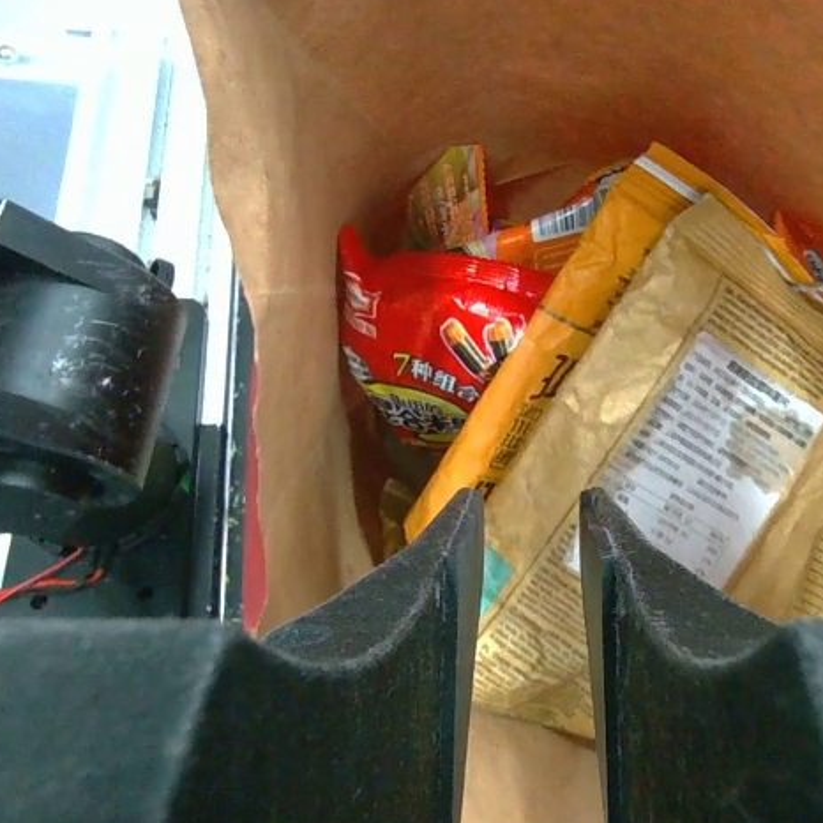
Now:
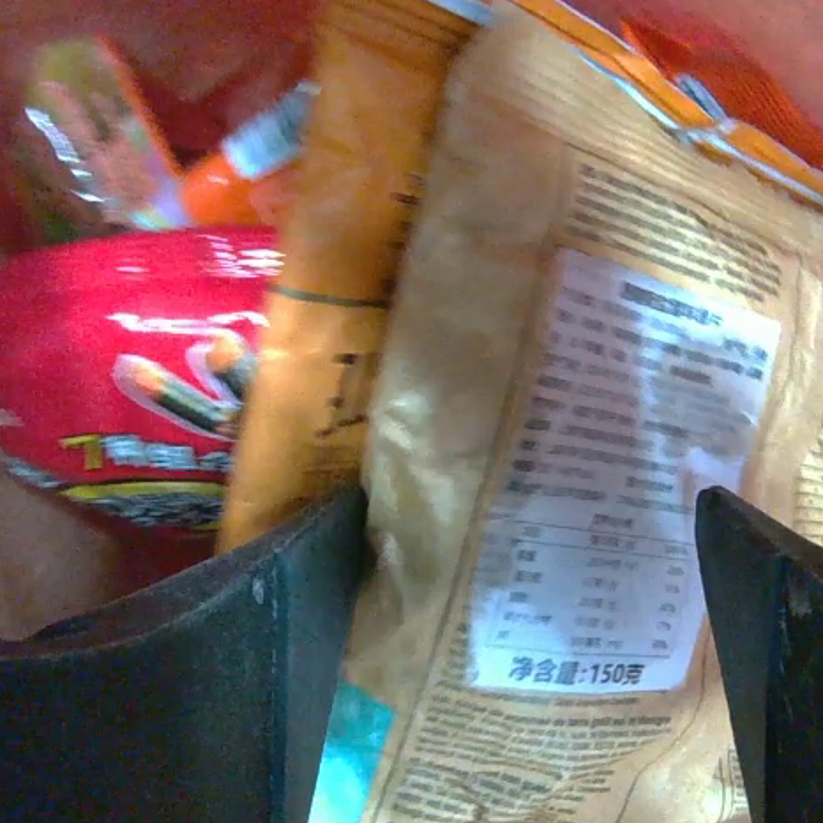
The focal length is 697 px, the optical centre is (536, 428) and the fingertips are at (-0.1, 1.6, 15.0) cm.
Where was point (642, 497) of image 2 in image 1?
[704, 494]
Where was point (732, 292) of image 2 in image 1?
[799, 387]
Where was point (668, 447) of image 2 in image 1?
[730, 470]
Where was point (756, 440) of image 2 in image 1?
[791, 488]
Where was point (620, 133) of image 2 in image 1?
[756, 275]
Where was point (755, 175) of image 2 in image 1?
out of view
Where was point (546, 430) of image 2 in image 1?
[658, 429]
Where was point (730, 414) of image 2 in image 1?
[777, 463]
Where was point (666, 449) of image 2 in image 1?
[729, 470]
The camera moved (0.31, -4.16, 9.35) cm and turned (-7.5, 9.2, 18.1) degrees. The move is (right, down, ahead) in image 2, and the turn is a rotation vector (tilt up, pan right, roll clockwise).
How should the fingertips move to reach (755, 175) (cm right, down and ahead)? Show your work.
In image 1: out of view, so can't triangulate
Estimated depth ≈ 16.0 cm
Right of the camera = (x - centre x) · depth / focal length = (755 - 536) · 16.0 / 697 = 5.0 cm
Down from the camera = (y - centre y) · depth / focal length = (175 - 428) · 16.0 / 697 = -5.8 cm
Offset = (right, down, depth) - fingertips = (5.0, -5.8, 16.0) - (-0.1, 1.6, 15.0) = (5.1, -7.4, 1.0) cm
If I closed now, would that point be between the fingertips? no
